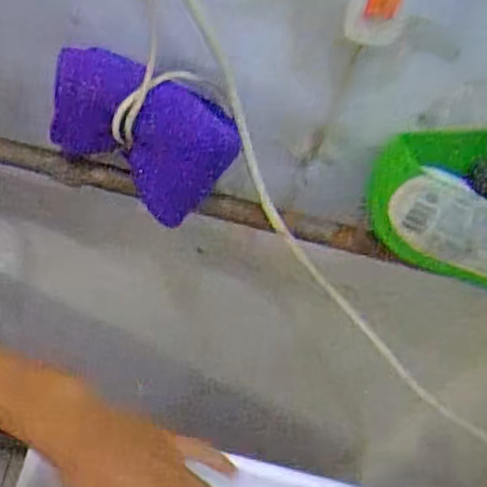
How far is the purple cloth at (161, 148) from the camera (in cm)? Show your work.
Opposite edges: (58, 53), (223, 174)
Physical size ≈ 14.9 cm
Apparent size = √((223 - 58)² + (174 - 53)²) = 205 px
Focal length ≈ 670 px
Distance = focal length · physical size / apparent size = 670 · 14.9 / 205 = 48.7 cm
